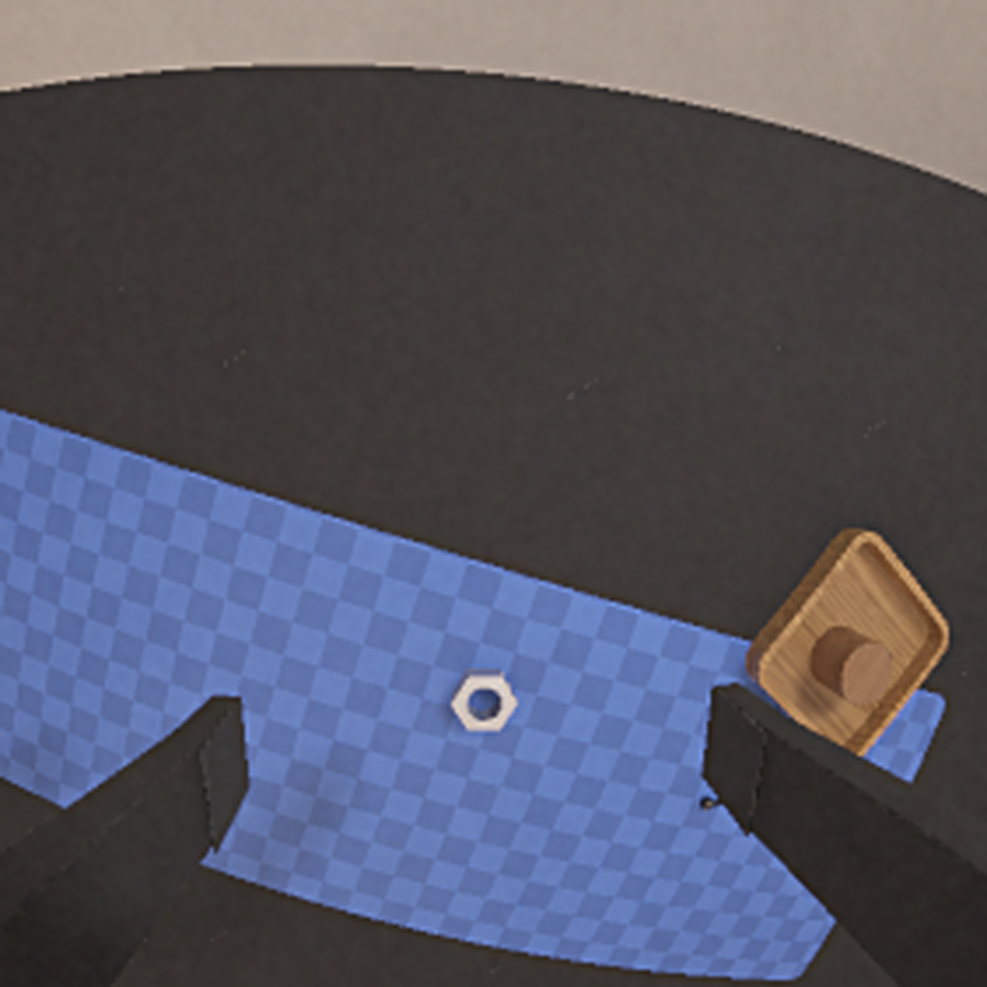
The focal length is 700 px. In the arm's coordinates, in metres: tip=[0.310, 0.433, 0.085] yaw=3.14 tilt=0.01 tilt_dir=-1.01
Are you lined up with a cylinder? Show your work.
Cylinder: pixel (852, 666)
Spot straight below the gripper: (455, 576)
Gap right in the image ≈ 0.185 m
Gap up in the image ≈ -0.044 m
Image right, in the arm's axes = (cos(yaw), sin(yaw)) = (cos(3.14), sin(3.14)) = (-1.000, 0.002)
Image up, in the arm's axes = (-sin(yaw), cos(yaw)) = (-0.002, -1.000)
Move = gap right · image right + gap up · image up = 0.185 · (-1.000, 0.002) + (-0.044) · (-0.002, -1.000) = (-0.185, 0.044) m
Goal = tip + move = (0.310, 0.433) + (-0.185, 0.044) = (0.125, 0.477) m
Length of the move = √((-0.185)² + 0.044²) = 0.190 m
Lined up (within 0.02 m)? 0.190 ≥ 0.02, so no
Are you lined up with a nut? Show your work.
Nut: pixel (491, 712)
Spot straight below the gripper: (455, 576)
Gap right in the image ≈ 0.017 m
Gap up in the image ≈ -0.064 m
Image right, in the arm's axes = (cos(yaw), sin(yaw)) = (cos(3.14), sin(3.14)) = (-1.000, 0.002)
Image up, in the arm's axes = (-sin(yaw), cos(yaw)) = (-0.002, -1.000)
Move = gap right · image right + gap up · image up = 0.017 · (-1.000, 0.002) + (-0.064) · (-0.002, -1.000) = (-0.017, 0.064) m
Goal = tip + move = (0.310, 0.433) + (-0.017, 0.064) = (0.293, 0.497) m
Length of the move = √((-0.017)² + 0.064²) = 0.066 m
Lined up (within 0.02 m)? 0.066 ≥ 0.02, so no
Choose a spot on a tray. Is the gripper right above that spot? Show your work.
Tray: pixel (862, 607)
Spot straight below the gripper: (455, 576)
Gap right in the image ≈ 0.212 m
Gap up in the image ≈ -0.025 m
Image right, in the arm's axes = (cos(yaw), sin(yaw)) = (cos(3.14), sin(3.14)) = (-1.000, 0.002)
Image up, in the arm's axes = (-sin(yaw), cos(yaw)) = (-0.002, -1.000)
Move = gap right · image right + gap up · image up = 0.212 · (-1.000, 0.002) + (-0.025) · (-0.002, -1.000) = (-0.212, 0.025) m
Goal = tip + move = (0.310, 0.433) + (-0.212, 0.025) = (0.098, 0.458) m
Length of the move = √((-0.212)² + 0.025²) = 0.213 m
Lined up (within 0.02 m)? 0.213 ≥ 0.02, so no
